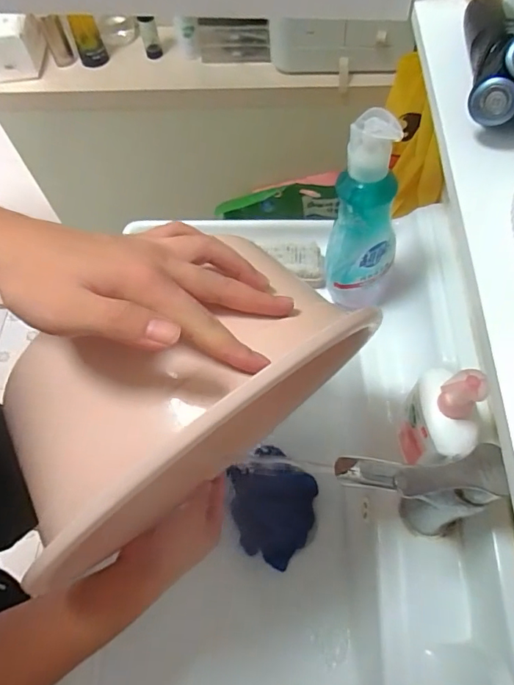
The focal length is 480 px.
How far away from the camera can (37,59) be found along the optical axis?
2.853ft

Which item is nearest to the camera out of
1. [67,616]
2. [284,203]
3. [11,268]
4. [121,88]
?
[11,268]

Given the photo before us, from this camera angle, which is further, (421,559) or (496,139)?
(421,559)

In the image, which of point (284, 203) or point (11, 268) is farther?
point (284, 203)

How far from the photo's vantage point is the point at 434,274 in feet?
2.095

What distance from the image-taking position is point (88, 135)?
3.110ft

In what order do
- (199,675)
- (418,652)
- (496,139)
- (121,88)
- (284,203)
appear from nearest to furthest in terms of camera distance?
1. (496,139)
2. (418,652)
3. (199,675)
4. (284,203)
5. (121,88)

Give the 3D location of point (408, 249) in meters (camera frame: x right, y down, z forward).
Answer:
(0.218, -0.136, 0.668)

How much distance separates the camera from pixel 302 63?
853mm

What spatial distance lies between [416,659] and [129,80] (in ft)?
3.250

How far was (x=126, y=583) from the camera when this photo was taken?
0.462m

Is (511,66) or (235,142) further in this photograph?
(235,142)

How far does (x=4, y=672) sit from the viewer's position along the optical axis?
0.381 metres

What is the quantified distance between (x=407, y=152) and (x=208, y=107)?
0.402m

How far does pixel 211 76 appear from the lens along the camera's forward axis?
0.860 m

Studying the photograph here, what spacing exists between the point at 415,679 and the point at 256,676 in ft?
0.639

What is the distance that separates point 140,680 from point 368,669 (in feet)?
0.866

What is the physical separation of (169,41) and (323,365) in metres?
0.807

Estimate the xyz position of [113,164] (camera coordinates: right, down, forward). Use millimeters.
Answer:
(-294, -374, 1001)

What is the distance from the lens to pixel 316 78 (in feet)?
2.828

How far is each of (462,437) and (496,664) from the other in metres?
0.210

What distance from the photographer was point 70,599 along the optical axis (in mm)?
437

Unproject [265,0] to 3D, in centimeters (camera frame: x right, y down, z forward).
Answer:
(0.9, -31.6, 42.6)
